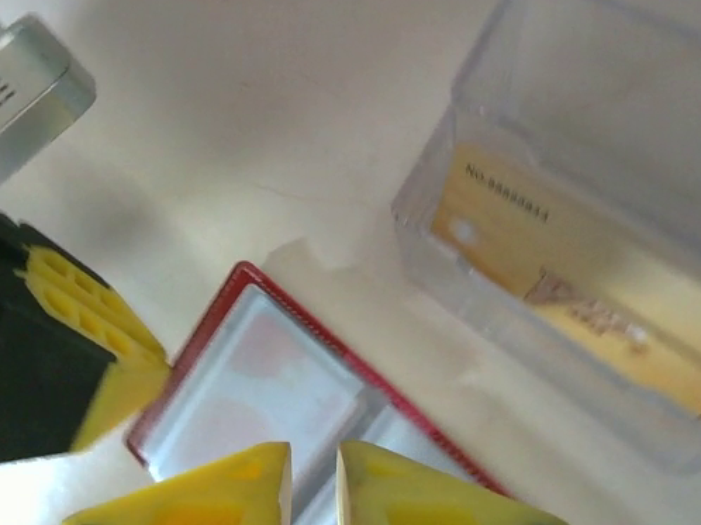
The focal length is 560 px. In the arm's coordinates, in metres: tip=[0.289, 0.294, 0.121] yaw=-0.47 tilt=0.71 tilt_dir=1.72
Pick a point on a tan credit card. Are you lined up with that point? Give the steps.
Tan credit card: pixel (548, 272)
Going straight down, the gripper lands at: (452, 396)
Error right in the picture ≈ 0.033 m
Error up in the picture ≈ 0.038 m
Picture right, in the arm's axes = (cos(yaw), sin(yaw)) = (cos(-0.47), sin(-0.47)) = (0.892, -0.453)
Picture up, in the arm's axes = (-sin(yaw), cos(yaw)) = (0.453, 0.892)
Move = error right * picture right + error up * picture up = 0.033 * (0.892, -0.453) + 0.038 * (0.453, 0.892) = (0.047, 0.019) m
Goal = tip + move = (0.289, 0.294) + (0.047, 0.019) = (0.336, 0.313) m
Length of the move = sqrt(0.047^2 + 0.019^2) = 0.051 m
Lined up (within 0.02 m)? 0.051 >= 0.02, so no
